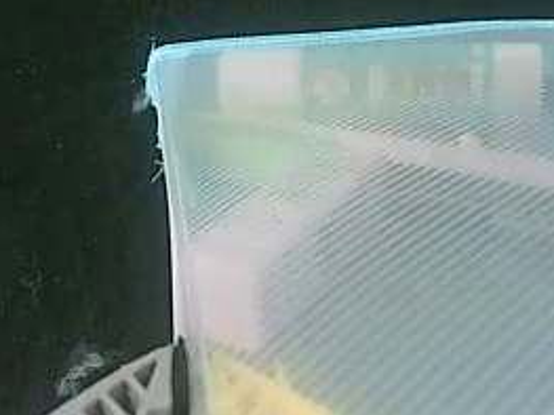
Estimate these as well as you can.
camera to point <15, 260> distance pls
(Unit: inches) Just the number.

14

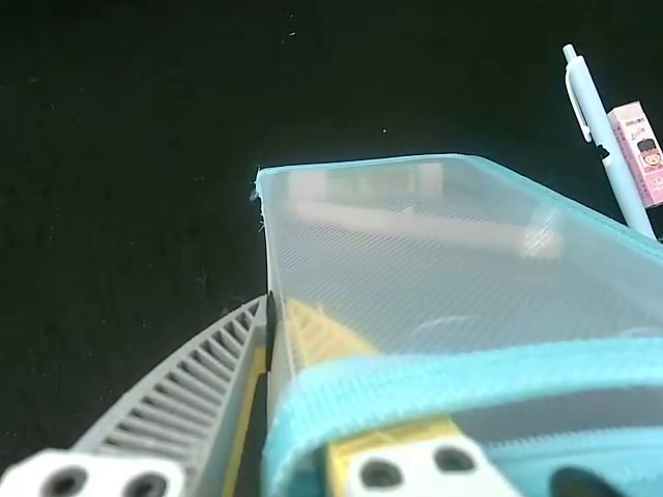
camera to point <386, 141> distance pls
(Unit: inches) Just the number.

15

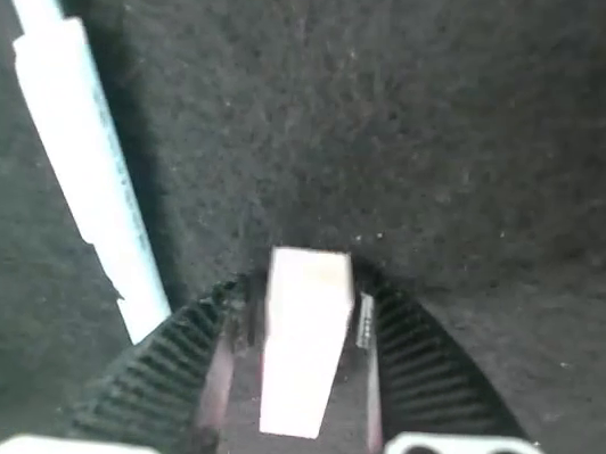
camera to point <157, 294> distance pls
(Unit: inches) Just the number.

5

